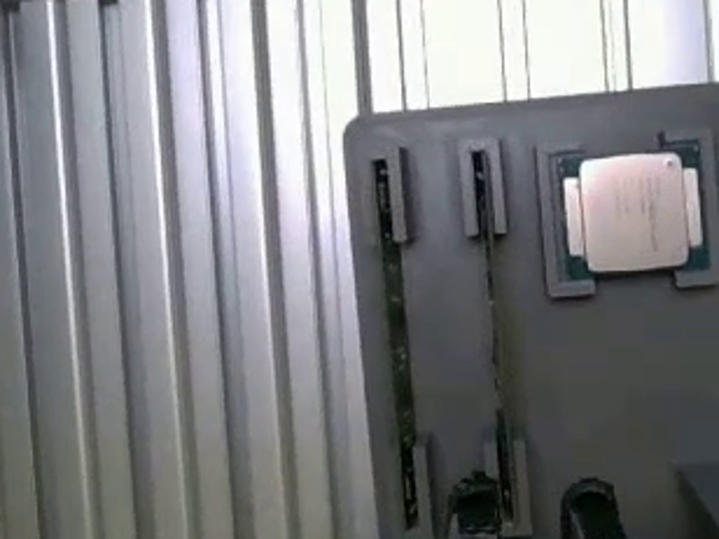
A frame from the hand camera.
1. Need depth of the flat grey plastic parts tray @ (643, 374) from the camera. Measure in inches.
13.4
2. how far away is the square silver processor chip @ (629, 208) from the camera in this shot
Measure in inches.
12.8
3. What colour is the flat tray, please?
The tray is dark grey.
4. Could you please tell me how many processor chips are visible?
There is one processor chip visible.
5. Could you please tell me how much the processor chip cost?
I'm afraid I can't tell its price from the photo.
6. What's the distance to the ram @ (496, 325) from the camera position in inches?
13.6
